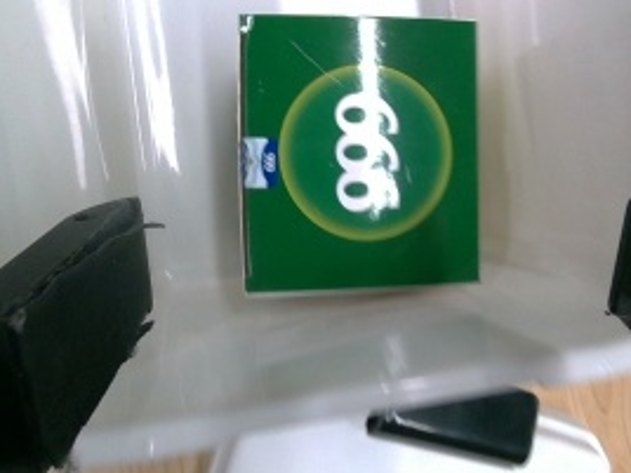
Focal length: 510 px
object width the glossy green box @ 359,111: 2.9in
